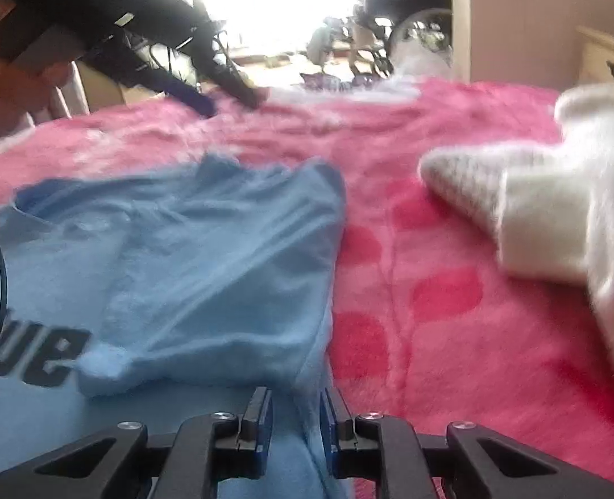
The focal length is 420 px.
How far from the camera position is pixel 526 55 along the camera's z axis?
3.954 ft

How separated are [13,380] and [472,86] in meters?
0.59

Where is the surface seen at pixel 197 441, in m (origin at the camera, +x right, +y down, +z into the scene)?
(-0.022, 0.039, 0.078)

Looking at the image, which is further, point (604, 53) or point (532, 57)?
point (532, 57)

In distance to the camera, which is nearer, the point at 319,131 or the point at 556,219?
the point at 556,219

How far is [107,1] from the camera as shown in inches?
6.61

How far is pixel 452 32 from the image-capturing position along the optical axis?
1.53 m

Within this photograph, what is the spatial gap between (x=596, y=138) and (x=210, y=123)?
15.40 inches

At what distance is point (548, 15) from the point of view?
1092 millimetres

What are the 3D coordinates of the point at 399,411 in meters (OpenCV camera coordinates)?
(0.040, 0.068, 0.169)

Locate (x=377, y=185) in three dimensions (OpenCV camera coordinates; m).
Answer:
(0.055, -0.050, 0.327)

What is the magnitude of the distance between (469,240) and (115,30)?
24.7 cm

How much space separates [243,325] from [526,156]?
249 millimetres

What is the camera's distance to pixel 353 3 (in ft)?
5.97

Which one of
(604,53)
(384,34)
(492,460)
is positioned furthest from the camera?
(384,34)

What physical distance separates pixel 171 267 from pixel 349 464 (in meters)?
0.20

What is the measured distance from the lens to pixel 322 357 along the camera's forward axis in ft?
0.61

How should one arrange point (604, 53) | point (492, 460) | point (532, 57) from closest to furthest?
1. point (492, 460)
2. point (604, 53)
3. point (532, 57)

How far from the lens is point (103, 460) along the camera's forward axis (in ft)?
0.21

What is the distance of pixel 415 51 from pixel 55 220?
1.62 m

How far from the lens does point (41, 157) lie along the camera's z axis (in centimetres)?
48.2

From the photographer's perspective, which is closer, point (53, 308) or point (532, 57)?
point (53, 308)

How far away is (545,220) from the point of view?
0.22m
